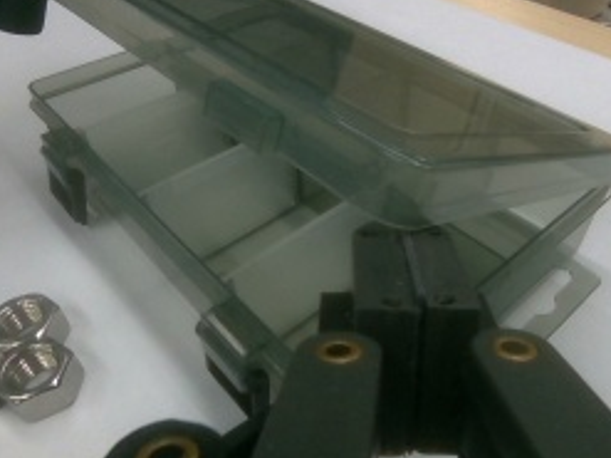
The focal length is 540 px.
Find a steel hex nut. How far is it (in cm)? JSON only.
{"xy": [38, 380], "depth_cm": 15.5}
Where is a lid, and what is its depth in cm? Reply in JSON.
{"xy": [446, 167], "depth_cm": 9.3}
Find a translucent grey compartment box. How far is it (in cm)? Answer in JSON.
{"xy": [241, 226], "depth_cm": 20.4}
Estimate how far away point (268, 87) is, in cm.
12.2
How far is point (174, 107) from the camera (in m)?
0.22
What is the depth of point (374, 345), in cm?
7.1
